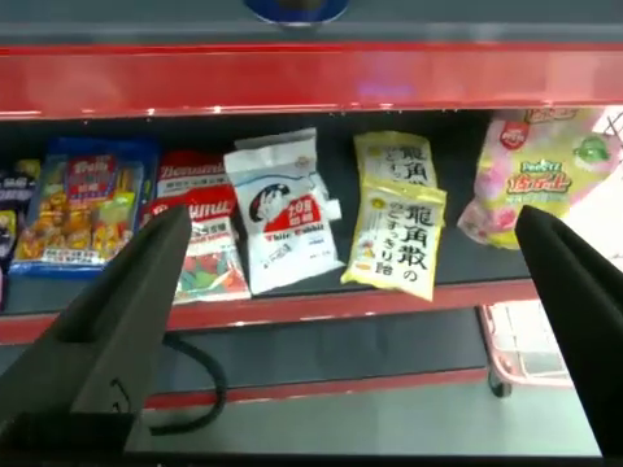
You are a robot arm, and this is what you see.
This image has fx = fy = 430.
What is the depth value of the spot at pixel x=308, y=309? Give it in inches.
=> 24.7
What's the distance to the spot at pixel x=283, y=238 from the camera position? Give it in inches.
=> 24.4
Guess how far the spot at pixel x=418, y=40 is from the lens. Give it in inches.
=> 9.9
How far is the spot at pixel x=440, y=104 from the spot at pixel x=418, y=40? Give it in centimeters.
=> 4.3
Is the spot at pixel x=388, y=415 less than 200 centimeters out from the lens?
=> Yes
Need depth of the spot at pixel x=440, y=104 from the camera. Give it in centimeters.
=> 27.5
